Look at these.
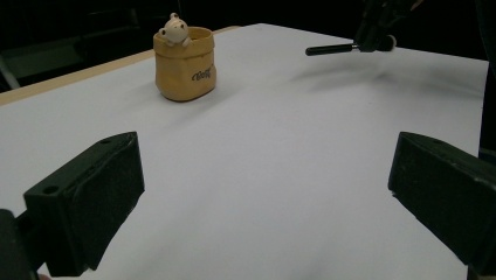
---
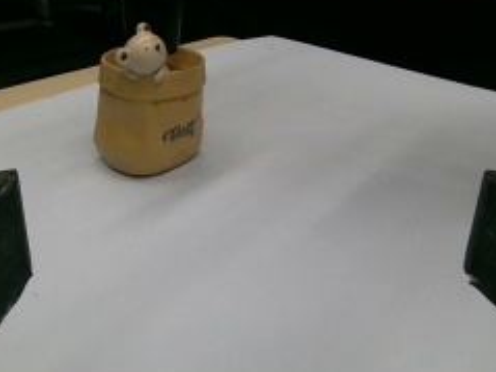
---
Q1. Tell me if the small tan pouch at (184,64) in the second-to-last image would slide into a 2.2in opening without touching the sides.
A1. no

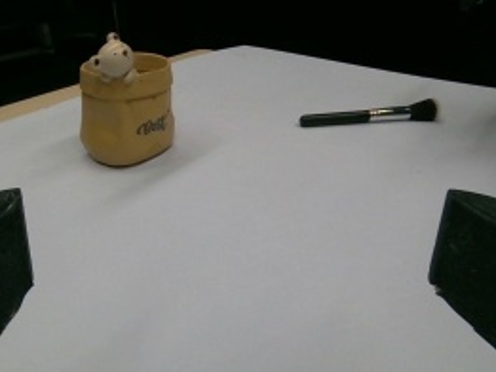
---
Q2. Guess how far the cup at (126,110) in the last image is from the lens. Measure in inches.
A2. 12.9in

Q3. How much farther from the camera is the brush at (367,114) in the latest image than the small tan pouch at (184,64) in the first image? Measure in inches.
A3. 4.6in

